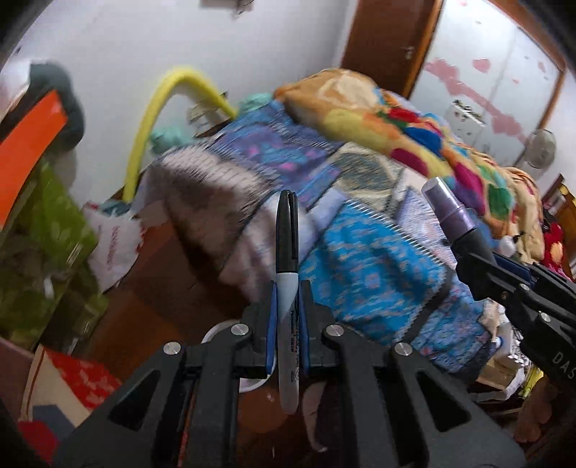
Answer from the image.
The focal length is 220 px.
**Question:** The spot at (116, 244) and the bed @ (360, 259): which of them is farther from the lens?
**Answer:** the spot at (116, 244)

**Question:** I'd like to know how much farther the yellow curved tube @ (158, 107) is than the bottle @ (446, 212) from where the camera is. A rough figure will do. Write numbers in words.
**Answer:** six hundred forty-six millimetres

**Question:** Order the spot at (166, 288) and the black marker @ (287, 252) by distance to the camera: which is closest?
**Answer:** the black marker @ (287, 252)

**Question:** the depth at the spot at (181, 238)? A rough figure will do. Write numbers in words.
**Answer:** six hundred four millimetres

**Question:** distance from camera to the spot at (368, 59)? A rough figure will do. Write numbers in words.
**Answer:** two thousand eighteen millimetres

